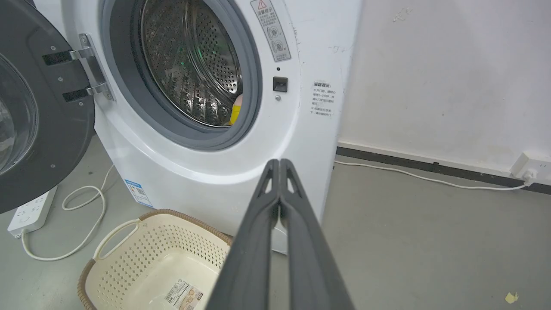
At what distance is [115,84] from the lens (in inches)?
17.85

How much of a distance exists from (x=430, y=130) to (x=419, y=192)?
232 mm

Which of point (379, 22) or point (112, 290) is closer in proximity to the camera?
point (112, 290)

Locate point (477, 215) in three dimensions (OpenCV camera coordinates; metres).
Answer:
(0.687, 0.208, 0.679)

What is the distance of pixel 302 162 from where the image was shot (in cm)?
36.1

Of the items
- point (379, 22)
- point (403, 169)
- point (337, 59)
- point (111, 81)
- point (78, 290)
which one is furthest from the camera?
point (403, 169)

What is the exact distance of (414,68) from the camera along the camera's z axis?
673mm

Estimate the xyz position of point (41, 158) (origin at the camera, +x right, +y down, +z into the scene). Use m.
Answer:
(-0.483, 0.010, 0.419)

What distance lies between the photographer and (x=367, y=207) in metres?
0.729

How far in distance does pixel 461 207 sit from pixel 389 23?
0.659 m

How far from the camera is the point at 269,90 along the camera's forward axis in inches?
13.10

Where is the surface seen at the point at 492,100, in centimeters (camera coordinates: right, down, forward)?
(69.9, -16.8, 63.8)

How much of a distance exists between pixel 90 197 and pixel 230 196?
677 mm

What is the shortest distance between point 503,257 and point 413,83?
584 millimetres

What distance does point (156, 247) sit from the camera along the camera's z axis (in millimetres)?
571

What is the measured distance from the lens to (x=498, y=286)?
1.659 feet

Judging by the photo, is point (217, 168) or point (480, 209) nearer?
point (217, 168)

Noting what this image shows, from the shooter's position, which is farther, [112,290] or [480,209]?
[480,209]

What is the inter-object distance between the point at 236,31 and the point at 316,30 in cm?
11.5

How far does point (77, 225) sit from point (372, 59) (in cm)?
114.4

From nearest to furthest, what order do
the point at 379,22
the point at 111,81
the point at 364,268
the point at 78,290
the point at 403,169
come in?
1. the point at 78,290
2. the point at 111,81
3. the point at 364,268
4. the point at 379,22
5. the point at 403,169

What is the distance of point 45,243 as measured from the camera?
2.078ft

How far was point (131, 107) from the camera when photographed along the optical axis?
0.479m
